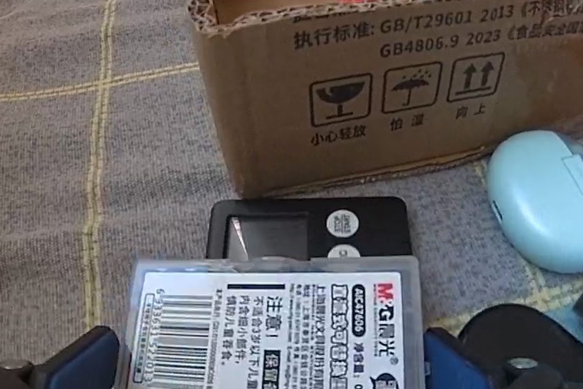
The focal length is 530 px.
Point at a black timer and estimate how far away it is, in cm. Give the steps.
Pixel: (311, 225)
Endpoints: (208, 230), (409, 227)
Apparent size = sqrt((409 - 208)^2 + (230 - 227)^2) = 201 px
Actual size: about 6.9 cm
Distance from the camera = focal length * actual size / apparent size = 530 * 6.9 / 201 = 18.2 cm
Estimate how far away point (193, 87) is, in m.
0.243
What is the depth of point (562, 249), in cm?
15.9
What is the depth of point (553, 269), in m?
0.164
